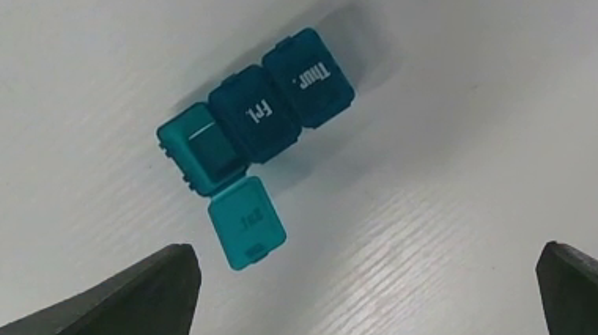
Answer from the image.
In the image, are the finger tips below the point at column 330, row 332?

no

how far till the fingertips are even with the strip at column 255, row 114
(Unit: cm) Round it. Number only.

12

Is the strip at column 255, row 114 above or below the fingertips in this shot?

above

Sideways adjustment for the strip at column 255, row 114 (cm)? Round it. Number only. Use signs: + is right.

-5

